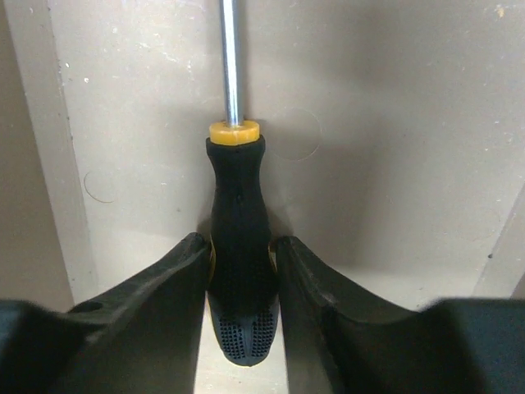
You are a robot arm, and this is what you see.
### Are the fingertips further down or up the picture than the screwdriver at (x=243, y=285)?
up

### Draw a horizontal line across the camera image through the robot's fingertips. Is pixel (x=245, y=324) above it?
no

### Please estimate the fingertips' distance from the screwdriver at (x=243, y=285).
23 mm

